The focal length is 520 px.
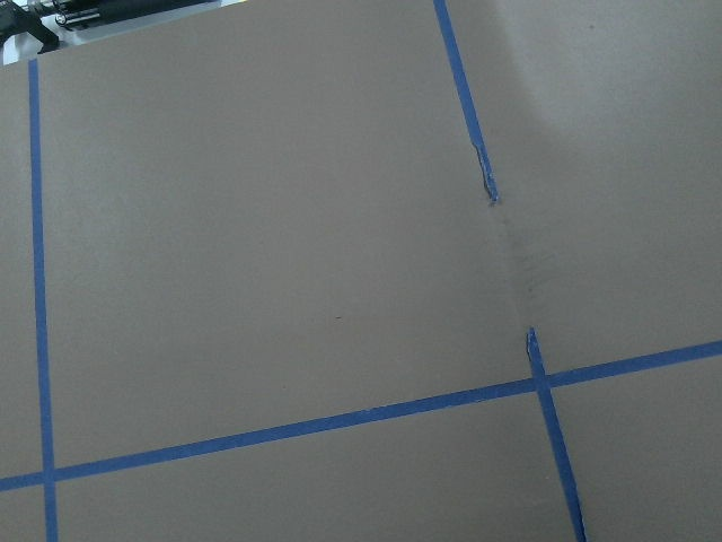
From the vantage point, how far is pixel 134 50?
20.06 inches

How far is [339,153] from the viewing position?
1.504ft

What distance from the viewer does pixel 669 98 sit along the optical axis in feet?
1.413

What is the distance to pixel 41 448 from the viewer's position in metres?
0.436

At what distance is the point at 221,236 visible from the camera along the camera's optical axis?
456mm

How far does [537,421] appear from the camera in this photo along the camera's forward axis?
0.391 metres

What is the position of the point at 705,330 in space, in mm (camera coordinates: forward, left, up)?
(390, -256, -42)

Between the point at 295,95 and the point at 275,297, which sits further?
the point at 295,95

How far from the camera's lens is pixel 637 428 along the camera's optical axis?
1.251ft

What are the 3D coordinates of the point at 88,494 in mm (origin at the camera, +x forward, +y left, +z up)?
(424, 221, -178)

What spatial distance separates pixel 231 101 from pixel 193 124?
0.042 meters

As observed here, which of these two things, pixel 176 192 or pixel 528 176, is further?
pixel 176 192

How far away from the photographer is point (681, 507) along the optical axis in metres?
0.367

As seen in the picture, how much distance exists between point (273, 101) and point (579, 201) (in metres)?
0.279

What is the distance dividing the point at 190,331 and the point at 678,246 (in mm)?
397

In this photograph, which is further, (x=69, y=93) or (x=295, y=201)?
(x=69, y=93)

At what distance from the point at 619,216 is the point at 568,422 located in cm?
16.7

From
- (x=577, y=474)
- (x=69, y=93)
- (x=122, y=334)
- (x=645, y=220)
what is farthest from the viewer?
(x=69, y=93)

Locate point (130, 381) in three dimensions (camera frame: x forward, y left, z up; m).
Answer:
(0.439, 0.193, -0.089)

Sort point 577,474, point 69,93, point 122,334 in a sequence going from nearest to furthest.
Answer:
point 577,474
point 122,334
point 69,93

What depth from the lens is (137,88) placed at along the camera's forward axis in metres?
0.500

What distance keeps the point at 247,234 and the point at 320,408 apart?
160mm

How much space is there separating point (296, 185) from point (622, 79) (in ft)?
0.950
